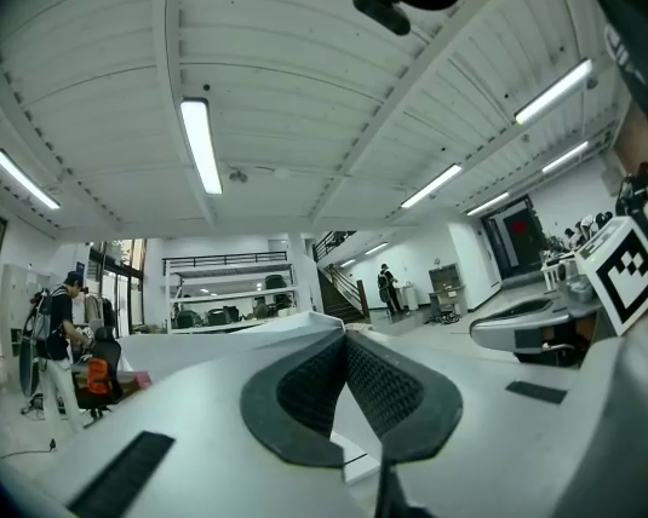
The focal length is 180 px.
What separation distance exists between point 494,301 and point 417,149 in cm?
436.0

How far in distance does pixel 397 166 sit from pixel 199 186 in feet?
9.01

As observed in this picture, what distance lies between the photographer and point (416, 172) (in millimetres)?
2569

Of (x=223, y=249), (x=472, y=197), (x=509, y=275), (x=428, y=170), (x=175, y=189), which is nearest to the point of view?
(x=175, y=189)

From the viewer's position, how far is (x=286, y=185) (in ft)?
8.41

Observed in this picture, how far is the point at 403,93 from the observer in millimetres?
1146

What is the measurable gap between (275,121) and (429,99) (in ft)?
5.24

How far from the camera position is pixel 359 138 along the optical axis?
1.82 metres

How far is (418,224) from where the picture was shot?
478.1cm

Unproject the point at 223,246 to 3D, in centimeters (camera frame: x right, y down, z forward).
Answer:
(-411.5, -46.8, 706.1)

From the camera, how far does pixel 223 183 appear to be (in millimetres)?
2243

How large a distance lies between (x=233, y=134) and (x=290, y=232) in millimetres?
2105

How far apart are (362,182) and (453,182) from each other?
2045 mm

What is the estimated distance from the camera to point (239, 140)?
5.338 ft

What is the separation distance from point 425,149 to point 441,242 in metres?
2.94

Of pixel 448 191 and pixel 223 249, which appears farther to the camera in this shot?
pixel 223 249

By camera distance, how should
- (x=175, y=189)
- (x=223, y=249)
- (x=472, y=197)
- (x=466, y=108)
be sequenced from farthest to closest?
(x=223, y=249)
(x=472, y=197)
(x=175, y=189)
(x=466, y=108)

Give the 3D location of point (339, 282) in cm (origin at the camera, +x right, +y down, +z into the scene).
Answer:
(51.1, 78.1, 597.3)

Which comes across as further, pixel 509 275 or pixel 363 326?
pixel 509 275

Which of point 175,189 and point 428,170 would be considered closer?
point 175,189

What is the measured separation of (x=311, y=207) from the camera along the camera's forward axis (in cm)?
331.6

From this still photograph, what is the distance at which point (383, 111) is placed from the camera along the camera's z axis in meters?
1.41

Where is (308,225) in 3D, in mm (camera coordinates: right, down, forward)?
(-323, -671, 3648)
